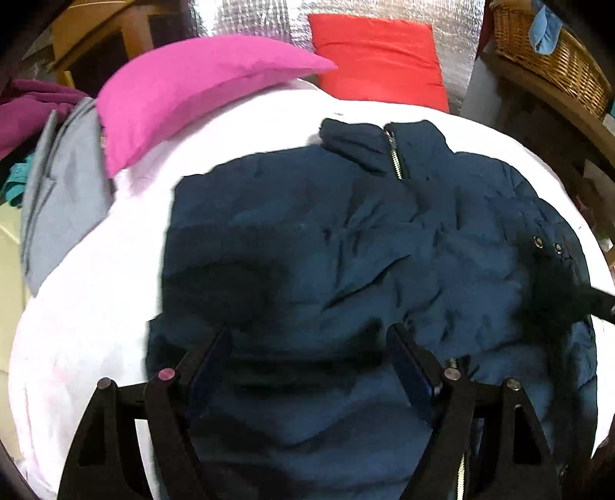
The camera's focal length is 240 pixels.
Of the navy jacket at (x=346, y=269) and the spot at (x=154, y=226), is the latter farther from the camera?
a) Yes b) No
a) Yes
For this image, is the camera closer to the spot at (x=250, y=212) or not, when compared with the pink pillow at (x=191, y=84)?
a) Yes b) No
a) Yes
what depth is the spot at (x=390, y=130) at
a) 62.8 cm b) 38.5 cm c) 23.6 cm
c) 23.6 cm
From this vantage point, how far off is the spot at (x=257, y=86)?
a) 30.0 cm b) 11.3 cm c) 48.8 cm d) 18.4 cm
a) 30.0 cm
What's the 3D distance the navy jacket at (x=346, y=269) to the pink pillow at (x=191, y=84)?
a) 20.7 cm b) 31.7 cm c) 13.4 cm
b) 31.7 cm
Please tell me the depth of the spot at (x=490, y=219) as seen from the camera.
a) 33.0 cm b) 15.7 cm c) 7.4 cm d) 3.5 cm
b) 15.7 cm
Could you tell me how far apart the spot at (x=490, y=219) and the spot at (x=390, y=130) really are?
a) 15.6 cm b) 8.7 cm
a) 15.6 cm
